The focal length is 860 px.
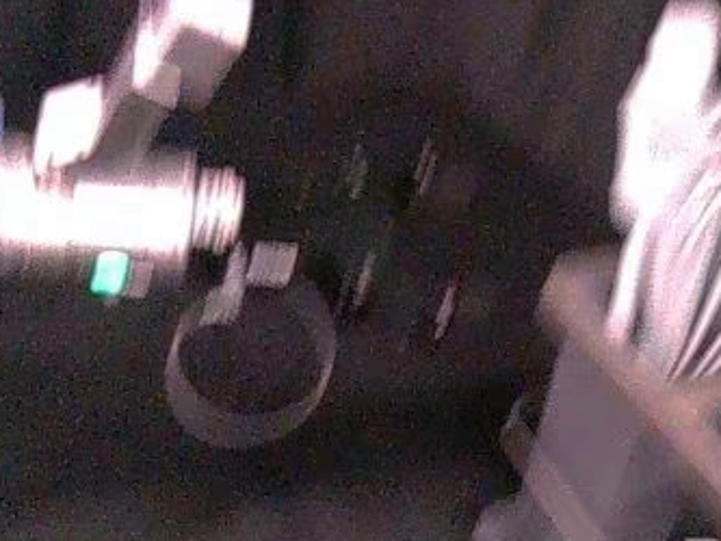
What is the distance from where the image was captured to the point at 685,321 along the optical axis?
30.8cm

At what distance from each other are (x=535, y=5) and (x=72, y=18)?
45.4cm

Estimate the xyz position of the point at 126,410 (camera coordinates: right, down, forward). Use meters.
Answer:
(-0.125, 0.075, 0.478)

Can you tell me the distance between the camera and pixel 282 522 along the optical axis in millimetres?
427

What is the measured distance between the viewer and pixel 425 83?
91.8 cm

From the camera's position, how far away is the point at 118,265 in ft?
1.306

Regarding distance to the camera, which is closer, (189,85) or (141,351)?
(189,85)

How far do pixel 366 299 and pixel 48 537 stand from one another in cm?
18.2

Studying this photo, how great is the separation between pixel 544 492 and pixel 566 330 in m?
0.092

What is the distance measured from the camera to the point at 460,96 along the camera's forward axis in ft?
2.974

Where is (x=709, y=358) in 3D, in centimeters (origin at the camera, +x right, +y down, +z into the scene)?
(12.6, 3.2, 29.7)

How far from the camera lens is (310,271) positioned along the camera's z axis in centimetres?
42.9

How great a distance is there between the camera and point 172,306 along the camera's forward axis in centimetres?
55.5

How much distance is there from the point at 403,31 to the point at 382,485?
55.7 cm

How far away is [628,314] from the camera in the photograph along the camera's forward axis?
32.9 centimetres

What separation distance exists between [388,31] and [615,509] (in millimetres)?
643

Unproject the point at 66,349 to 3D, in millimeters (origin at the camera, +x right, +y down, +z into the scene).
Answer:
(-169, 46, 514)

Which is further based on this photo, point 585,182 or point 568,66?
point 585,182

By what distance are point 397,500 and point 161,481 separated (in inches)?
4.69

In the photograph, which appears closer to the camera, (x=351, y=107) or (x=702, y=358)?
(x=702, y=358)

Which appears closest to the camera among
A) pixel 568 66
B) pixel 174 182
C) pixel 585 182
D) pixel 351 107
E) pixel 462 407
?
pixel 174 182

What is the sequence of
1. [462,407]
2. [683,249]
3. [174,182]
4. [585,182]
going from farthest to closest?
1. [585,182]
2. [462,407]
3. [174,182]
4. [683,249]

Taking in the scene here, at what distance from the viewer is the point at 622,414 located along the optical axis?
31.3cm
